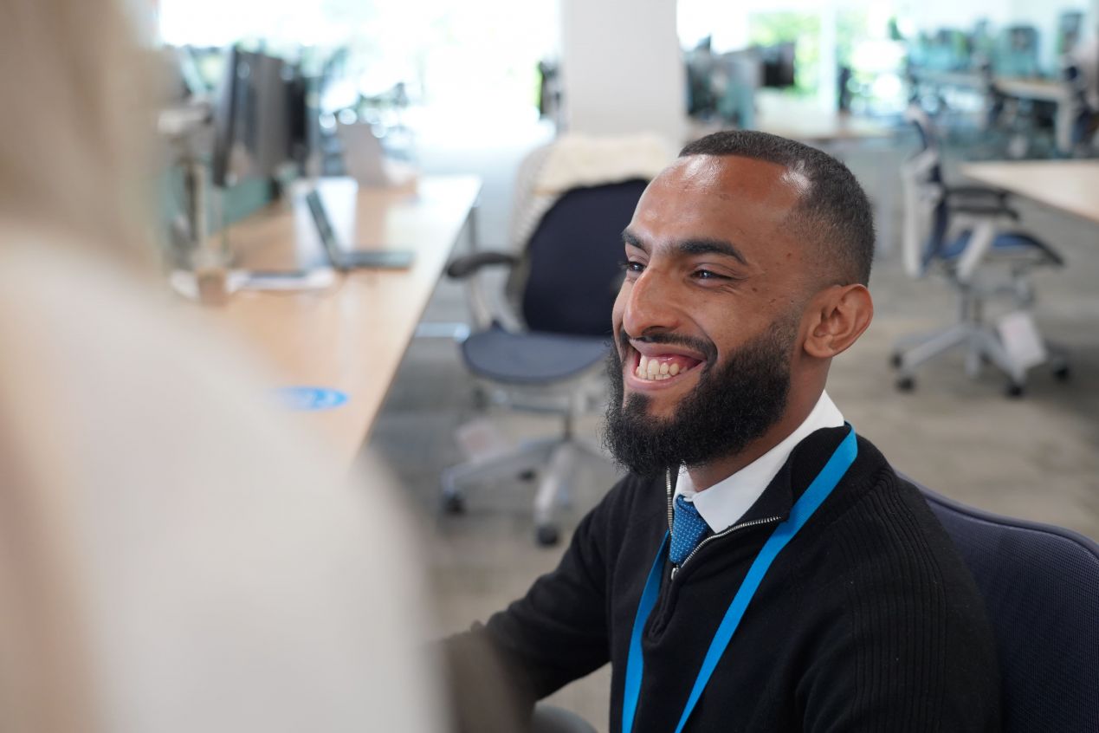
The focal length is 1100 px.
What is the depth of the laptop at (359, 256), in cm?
313.1
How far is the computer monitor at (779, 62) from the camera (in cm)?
746.9
